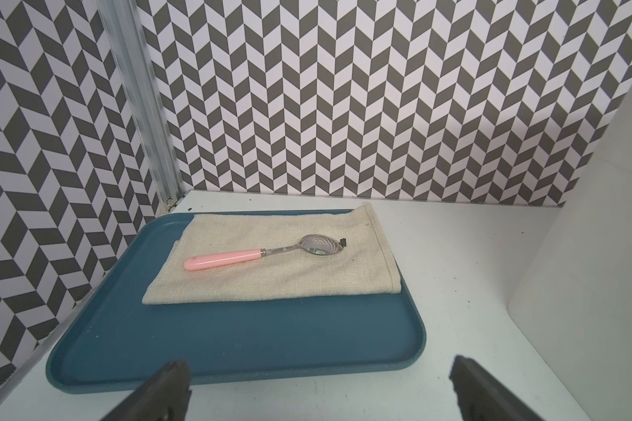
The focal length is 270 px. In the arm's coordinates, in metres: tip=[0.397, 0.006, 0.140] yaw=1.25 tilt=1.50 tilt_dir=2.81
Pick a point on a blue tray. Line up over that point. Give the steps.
Blue tray: at (316, 336)
Going straight down, the gripper lands: below the picture
Error right in the picture ≈ 0.010 m
Error up in the picture ≈ 0.102 m
Picture right, in the arm's axes = (cos(yaw), sin(yaw)) = (cos(1.25), sin(1.25)) = (0.315, 0.949)
Picture up, in the arm's axes = (-sin(yaw), cos(yaw)) = (-0.949, 0.315)
Move = error right × picture right + error up × picture up = 0.010 × (0.315, 0.949) + 0.102 × (-0.949, 0.315) = (-0.094, 0.042) m
New position = tip + move = (0.397, 0.006) + (-0.094, 0.042) = (0.303, 0.048) m
Length of the move = √((-0.094)² + 0.042²) = 0.103 m
Lined up to begin with (within 0.02 m)? 0.103 ≥ 0.02, so no
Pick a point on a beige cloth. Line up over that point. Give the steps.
Beige cloth: at (297, 273)
Going straight down, the gripper lands: below the picture
Error right in the picture ≈ -0.007 m
Error up in the picture ≈ 0.164 m
Picture right, in the arm's axes = (cos(yaw), sin(yaw)) = (cos(1.25), sin(1.25)) = (0.315, 0.949)
Picture up, in the arm's axes = (-sin(yaw), cos(yaw)) = (-0.949, 0.315)
Move = error right × picture right + error up × picture up = -0.007 × (0.315, 0.949) + 0.164 × (-0.949, 0.315) = (-0.158, 0.045) m
New position = tip + move = (0.397, 0.006) + (-0.158, 0.045) = (0.239, 0.051) m
Length of the move = √((-0.158)² + 0.045²) = 0.164 m
Lined up to begin with (within 0.02 m)? 0.164 ≥ 0.02, so no
